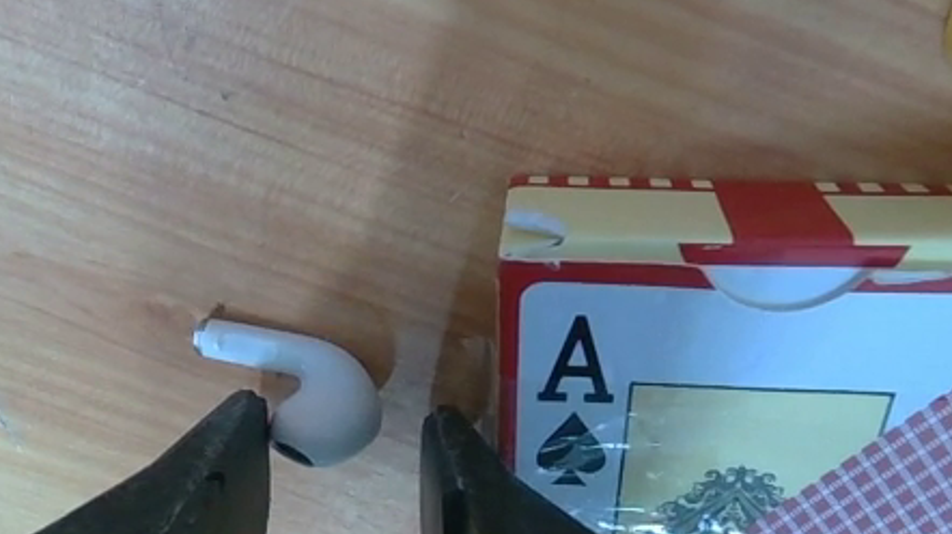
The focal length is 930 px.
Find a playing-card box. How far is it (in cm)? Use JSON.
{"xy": [785, 349], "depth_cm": 10.9}
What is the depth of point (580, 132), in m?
0.120
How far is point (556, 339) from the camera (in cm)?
11.3
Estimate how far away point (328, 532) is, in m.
0.171
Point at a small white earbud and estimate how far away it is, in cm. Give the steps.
Location: (328, 416)
Edge pixels: (253, 326), (356, 453)
Span in pixels = sqrt((356 - 253)^2 + (453 - 326)^2) = 164 px
Real span: about 2.7 cm
Distance = focal length * real span / span in pixels = 930 * 2.7 / 164 = 15.3 cm
